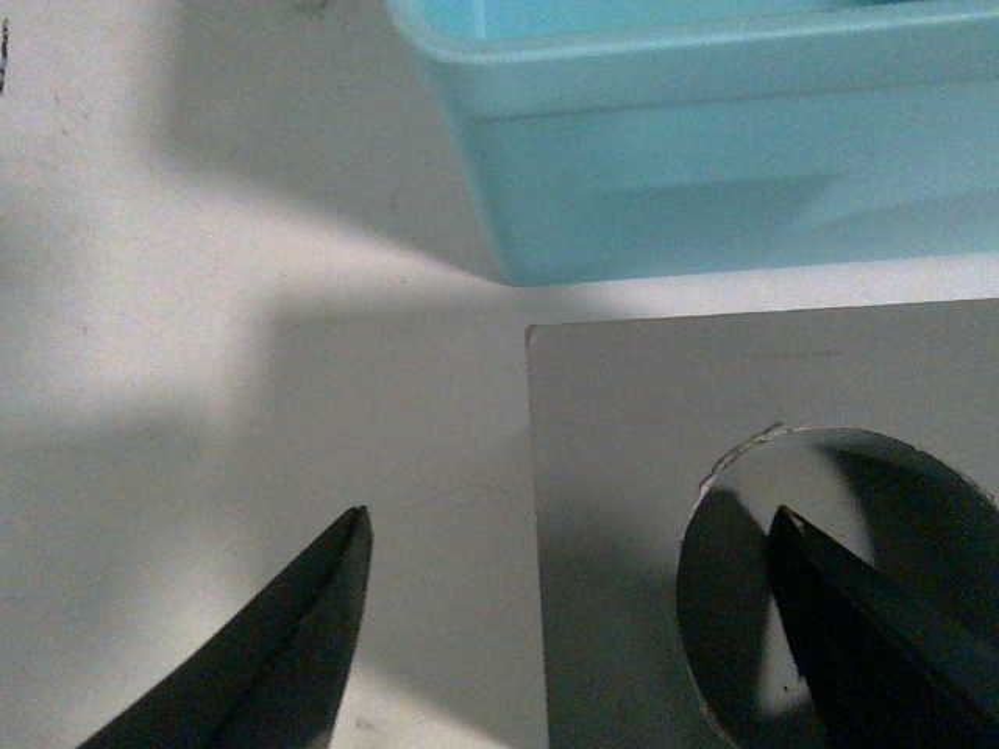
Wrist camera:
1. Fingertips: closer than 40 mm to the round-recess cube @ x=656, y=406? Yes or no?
yes
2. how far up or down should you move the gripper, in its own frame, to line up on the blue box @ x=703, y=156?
up by 48 mm
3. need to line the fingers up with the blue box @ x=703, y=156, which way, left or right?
right
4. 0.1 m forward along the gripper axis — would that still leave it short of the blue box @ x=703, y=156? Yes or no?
no
